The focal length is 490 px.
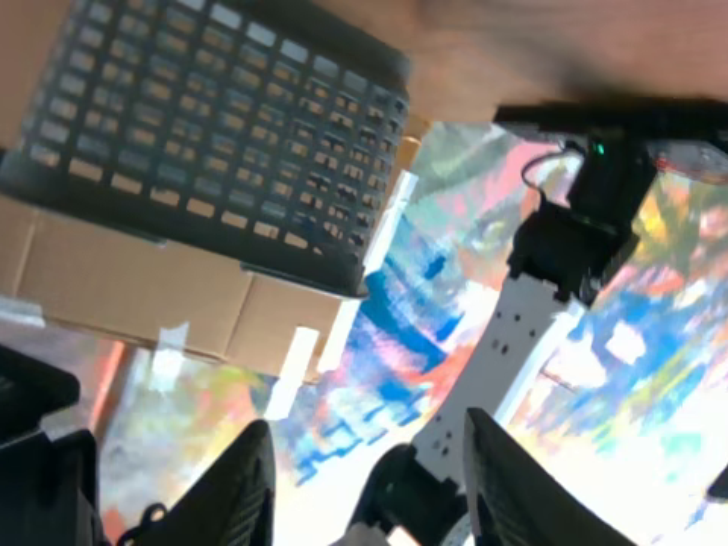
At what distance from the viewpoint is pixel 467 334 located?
116.3 centimetres

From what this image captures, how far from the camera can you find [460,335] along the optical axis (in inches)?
45.58

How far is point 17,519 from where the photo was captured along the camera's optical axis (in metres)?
0.21

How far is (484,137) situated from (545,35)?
68.0 cm

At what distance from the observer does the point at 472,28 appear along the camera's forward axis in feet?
1.26

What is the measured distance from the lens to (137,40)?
438 mm

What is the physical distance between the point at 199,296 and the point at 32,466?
740 millimetres

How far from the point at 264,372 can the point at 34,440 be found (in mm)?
819

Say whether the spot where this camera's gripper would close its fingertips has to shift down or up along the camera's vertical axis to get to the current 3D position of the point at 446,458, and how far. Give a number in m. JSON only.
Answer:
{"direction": "down", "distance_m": 0.133}

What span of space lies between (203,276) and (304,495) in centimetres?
59.5

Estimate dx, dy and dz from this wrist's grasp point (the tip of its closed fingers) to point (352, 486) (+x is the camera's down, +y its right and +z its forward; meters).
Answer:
(0.487, -0.026, 1.110)

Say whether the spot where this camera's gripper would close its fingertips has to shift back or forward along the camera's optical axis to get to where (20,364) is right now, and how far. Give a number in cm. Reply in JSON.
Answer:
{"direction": "forward", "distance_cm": 13.3}

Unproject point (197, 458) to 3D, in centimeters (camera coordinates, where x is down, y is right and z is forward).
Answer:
(40.7, -36.4, 107.1)

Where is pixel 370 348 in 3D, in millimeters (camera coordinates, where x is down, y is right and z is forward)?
(168, 15, 1107)

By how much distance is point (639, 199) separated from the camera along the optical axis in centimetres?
43.0

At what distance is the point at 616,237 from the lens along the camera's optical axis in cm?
42.8

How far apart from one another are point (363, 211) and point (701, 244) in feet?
3.79

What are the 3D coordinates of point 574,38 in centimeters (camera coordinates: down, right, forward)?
(-15.7, 14.1, 33.0)

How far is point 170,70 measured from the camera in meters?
0.45

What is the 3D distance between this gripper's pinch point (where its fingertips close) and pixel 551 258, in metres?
0.39

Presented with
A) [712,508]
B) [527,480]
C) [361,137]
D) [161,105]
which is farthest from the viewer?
[712,508]

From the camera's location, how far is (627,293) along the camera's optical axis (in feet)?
4.14

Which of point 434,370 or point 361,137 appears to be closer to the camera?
point 361,137

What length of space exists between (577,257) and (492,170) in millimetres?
641

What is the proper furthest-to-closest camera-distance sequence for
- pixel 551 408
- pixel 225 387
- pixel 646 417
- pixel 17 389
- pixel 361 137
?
pixel 646 417 > pixel 551 408 > pixel 225 387 > pixel 361 137 > pixel 17 389

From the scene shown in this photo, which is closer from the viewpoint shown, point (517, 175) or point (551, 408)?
point (517, 175)

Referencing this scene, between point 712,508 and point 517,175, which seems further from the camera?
point 712,508
